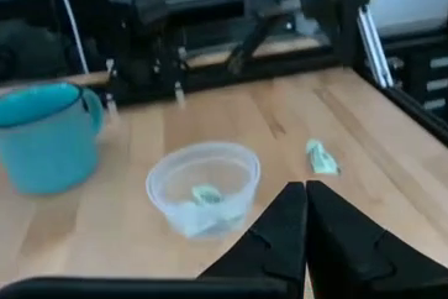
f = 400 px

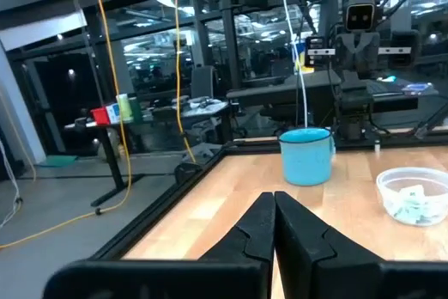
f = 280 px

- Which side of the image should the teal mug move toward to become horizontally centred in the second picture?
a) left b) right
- a) left
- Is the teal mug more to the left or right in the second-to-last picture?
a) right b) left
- b) left
